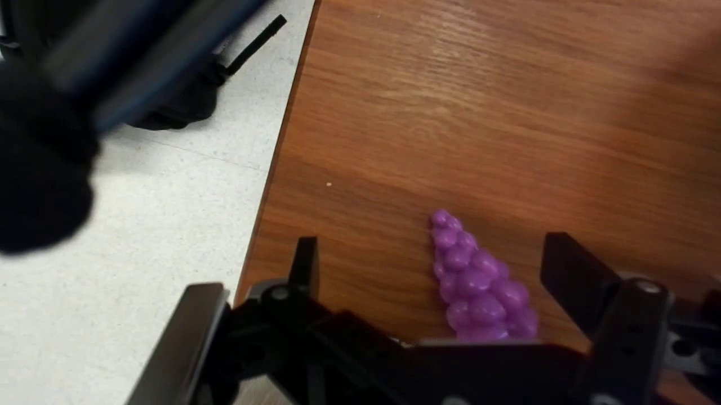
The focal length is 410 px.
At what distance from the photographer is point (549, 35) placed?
223 millimetres

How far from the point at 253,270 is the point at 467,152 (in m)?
0.144

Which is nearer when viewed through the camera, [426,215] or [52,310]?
[426,215]

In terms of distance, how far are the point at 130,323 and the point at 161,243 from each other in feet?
0.734

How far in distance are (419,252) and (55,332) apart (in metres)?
1.209

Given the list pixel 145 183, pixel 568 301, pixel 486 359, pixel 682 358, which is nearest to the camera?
pixel 486 359

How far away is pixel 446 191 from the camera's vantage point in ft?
0.763

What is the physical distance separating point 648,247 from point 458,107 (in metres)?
0.125

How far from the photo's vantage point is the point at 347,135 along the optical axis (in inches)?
9.43

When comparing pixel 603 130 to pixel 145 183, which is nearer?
pixel 603 130

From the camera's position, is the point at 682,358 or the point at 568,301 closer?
the point at 682,358

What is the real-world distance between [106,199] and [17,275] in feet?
1.033

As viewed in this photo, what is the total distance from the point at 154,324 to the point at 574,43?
1111mm

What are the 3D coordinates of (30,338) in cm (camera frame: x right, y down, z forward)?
(-85.9, 35.1, 107.6)

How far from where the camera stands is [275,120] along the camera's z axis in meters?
1.002

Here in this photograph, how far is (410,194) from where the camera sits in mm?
235

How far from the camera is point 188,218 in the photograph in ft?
3.371

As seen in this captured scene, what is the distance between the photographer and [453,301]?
20.6 centimetres

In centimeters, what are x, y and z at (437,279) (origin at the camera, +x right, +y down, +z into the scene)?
(4.3, 4.3, 23.4)

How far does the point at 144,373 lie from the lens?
0.277 feet

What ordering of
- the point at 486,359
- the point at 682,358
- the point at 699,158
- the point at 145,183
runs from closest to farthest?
the point at 486,359
the point at 682,358
the point at 699,158
the point at 145,183

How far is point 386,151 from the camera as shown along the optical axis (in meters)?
0.237

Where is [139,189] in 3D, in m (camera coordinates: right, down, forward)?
(-0.552, -0.036, 1.033)
